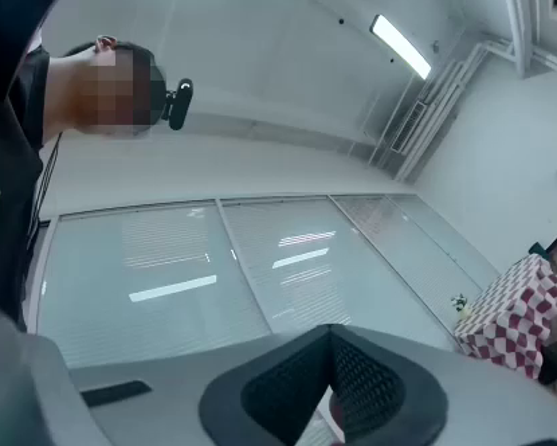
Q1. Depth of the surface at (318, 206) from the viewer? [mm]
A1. Roughly 1823 mm.

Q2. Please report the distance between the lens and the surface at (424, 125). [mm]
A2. Close to 2470 mm.

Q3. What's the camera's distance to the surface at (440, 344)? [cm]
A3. 93.8 cm, roughly.

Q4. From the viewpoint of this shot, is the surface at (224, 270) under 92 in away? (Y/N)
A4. Y

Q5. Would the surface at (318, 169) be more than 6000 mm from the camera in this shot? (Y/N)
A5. N

